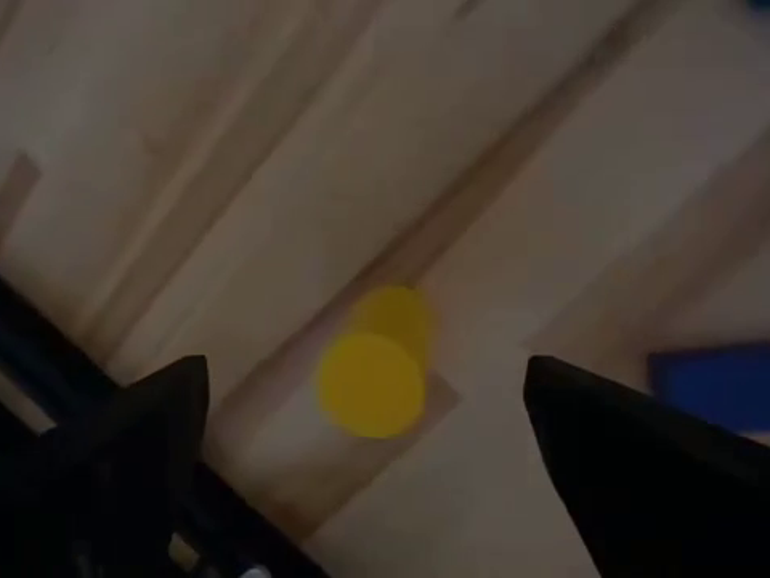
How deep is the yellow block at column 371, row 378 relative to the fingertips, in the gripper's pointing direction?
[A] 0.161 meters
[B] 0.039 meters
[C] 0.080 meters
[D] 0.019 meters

D

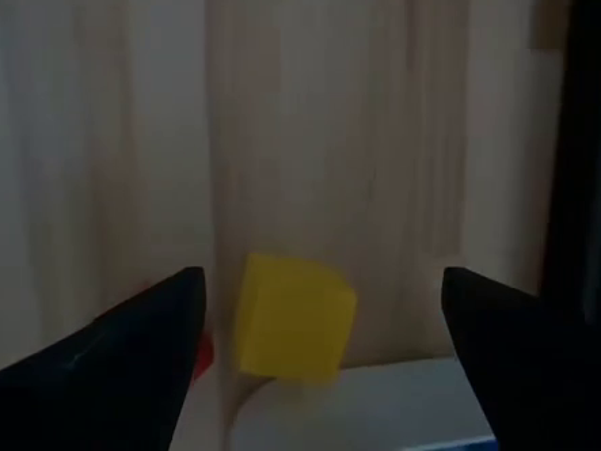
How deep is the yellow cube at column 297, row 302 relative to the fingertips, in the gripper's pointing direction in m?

0.017 meters.

